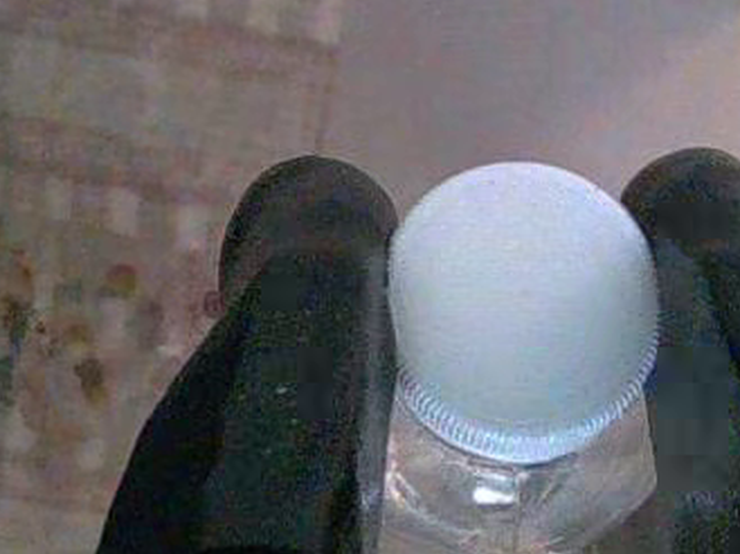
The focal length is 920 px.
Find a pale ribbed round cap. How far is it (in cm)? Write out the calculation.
Location: (522, 314)
Opposite edges: (508, 162), (541, 460)
Size in the image = √((541 − 508)² + (460 − 162)²) = 300 px
Actual size ≈ 2.9 cm
Distance from the camera = focal length × actual size / size in the image = 920 × 2.9 / 300 = 8.9 cm
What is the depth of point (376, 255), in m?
0.086
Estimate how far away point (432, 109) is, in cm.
66.2
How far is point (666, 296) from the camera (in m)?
0.084
